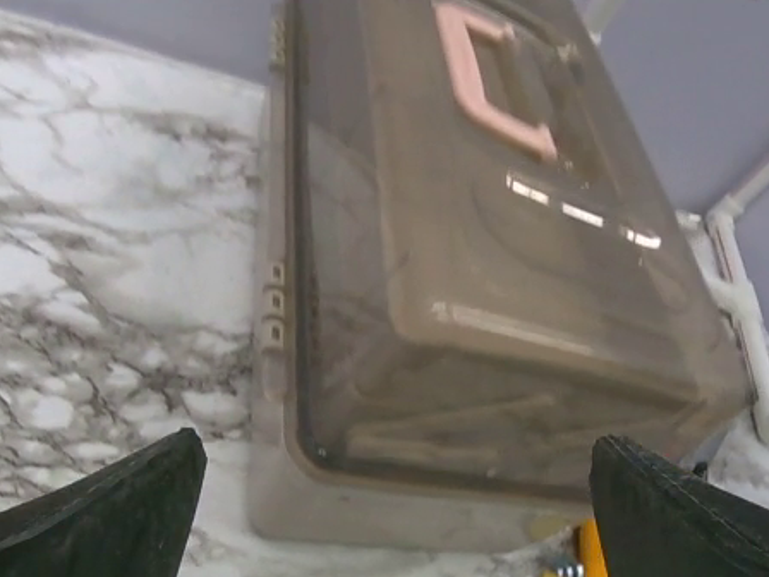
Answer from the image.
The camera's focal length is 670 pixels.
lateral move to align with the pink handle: 1.0 inches to the right
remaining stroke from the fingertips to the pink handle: 12.5 inches
